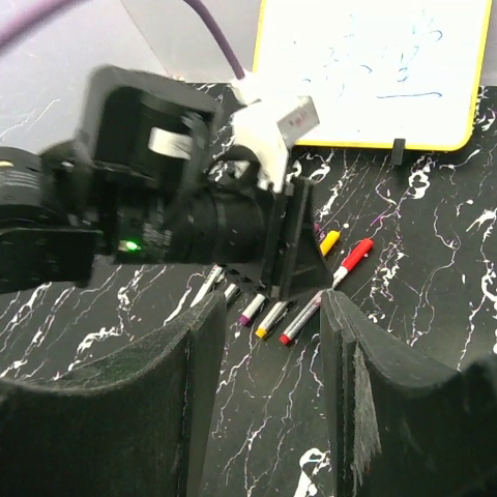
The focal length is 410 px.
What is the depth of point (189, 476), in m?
0.098
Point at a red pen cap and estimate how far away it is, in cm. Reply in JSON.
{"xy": [367, 243], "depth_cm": 43.6}
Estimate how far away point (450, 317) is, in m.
0.374
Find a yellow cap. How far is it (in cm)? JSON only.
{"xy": [333, 235], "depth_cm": 45.6}
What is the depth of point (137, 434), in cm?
6.3
